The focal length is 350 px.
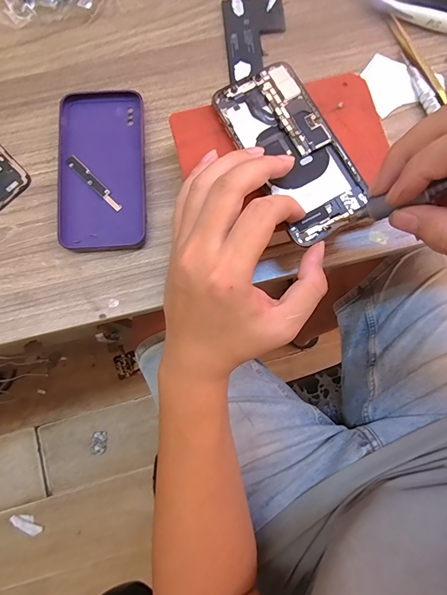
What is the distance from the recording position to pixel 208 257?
22.0cm

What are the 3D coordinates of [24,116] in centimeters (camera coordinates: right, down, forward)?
(-18.1, -16.4, 32.1)

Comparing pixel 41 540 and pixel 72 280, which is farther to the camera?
pixel 41 540

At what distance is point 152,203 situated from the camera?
1.013ft

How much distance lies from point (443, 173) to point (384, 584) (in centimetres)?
28.1

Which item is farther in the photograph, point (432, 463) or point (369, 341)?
point (369, 341)

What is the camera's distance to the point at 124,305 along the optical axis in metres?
0.295

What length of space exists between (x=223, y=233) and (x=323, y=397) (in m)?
0.414

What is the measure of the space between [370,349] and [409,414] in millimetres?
96

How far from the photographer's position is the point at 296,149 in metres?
0.271

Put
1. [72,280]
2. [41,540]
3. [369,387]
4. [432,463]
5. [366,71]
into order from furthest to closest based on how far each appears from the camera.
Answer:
[41,540] > [369,387] > [432,463] > [366,71] > [72,280]

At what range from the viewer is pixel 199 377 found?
0.257 metres

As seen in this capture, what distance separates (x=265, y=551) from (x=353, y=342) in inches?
11.57

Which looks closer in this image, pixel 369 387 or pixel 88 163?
pixel 88 163

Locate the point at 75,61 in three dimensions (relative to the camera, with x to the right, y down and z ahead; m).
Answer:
(-0.139, -0.221, 0.330)

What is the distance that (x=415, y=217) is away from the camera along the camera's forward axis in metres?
0.200

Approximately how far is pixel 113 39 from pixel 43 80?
77 mm

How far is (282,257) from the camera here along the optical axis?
0.302 m

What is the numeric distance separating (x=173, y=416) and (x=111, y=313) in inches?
3.86

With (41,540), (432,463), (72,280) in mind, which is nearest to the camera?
(72,280)

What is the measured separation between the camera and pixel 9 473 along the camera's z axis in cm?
95.3

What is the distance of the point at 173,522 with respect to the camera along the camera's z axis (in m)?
0.287

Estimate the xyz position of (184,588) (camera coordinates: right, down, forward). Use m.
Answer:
(-0.031, 0.236, 0.286)
